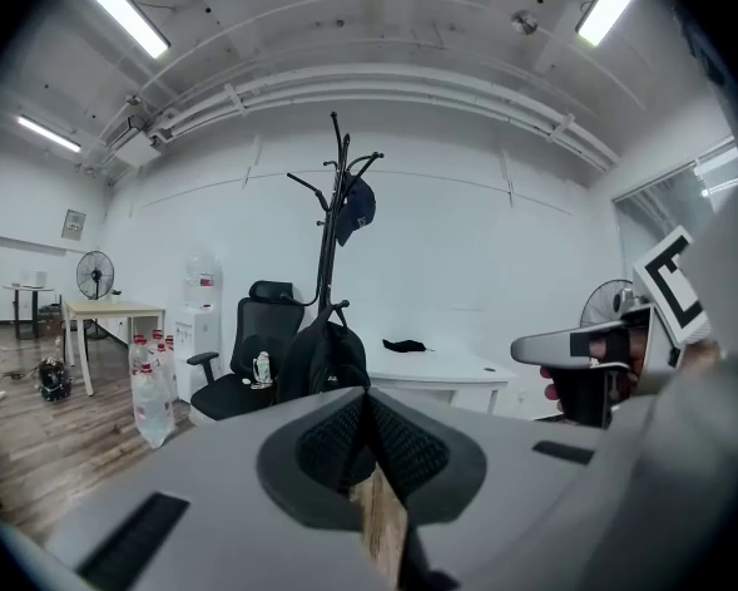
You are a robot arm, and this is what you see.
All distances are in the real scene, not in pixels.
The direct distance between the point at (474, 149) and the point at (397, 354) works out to one hundred ninety-seven centimetres.
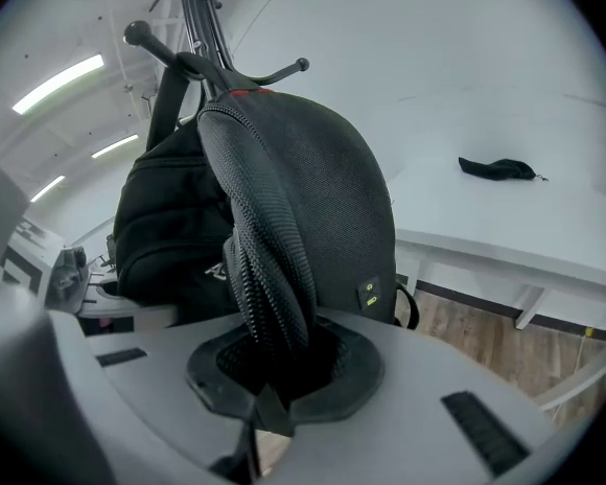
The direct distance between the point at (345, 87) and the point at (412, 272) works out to one hundred seven centimetres.
